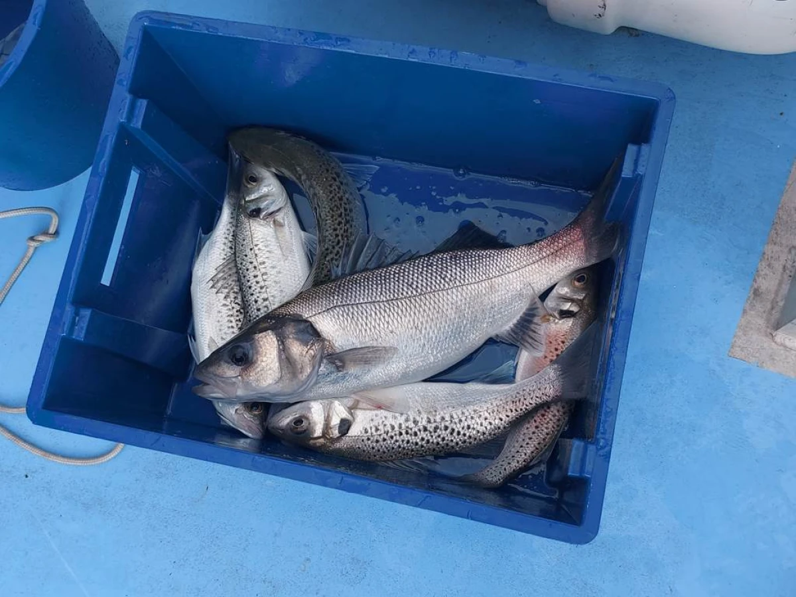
Operator: How far into the scene is the silver fish at (405, 317), counting from the camera?
A) 89.6 cm B) 57.7 cm
Robot: A
Operator: Distance of the surface at (726, 403) from the lens?
A) 102.0 cm B) 66.0 cm C) 42.8 cm
Robot: A
Operator: In this photo, does the surface at (417, 271) lie less than 50 cm from the point the shot was taken from?
A) Yes B) No
Robot: B
Operator: Give me the depth of the surface at (193, 151).
A) 181.3 cm B) 98.8 cm C) 29.3 cm D) 53.8 cm
Robot: B
Operator: Is the surface at (450, 316) less than 70 cm away from where the picture was taken?
A) Yes B) No
Robot: B
Operator: How far is the surface at (726, 403) away from the silver fish at (405, 317)?
A) 25.5 cm B) 16.4 cm C) 39.4 cm
Robot: C
